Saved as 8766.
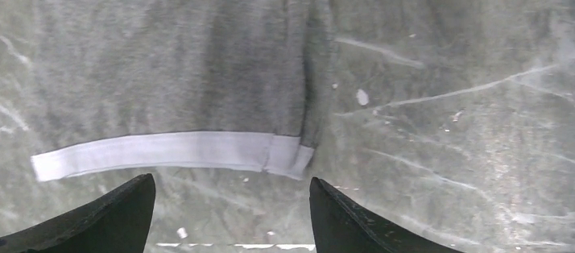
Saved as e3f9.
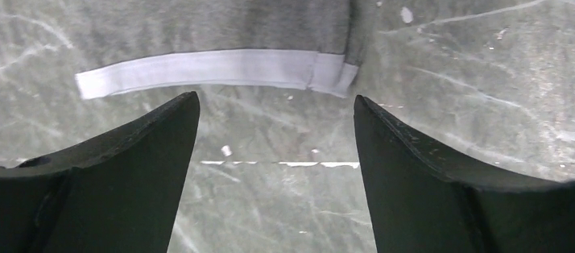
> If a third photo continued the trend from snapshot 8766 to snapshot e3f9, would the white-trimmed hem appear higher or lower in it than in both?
higher
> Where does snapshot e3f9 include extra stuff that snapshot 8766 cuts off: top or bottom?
bottom
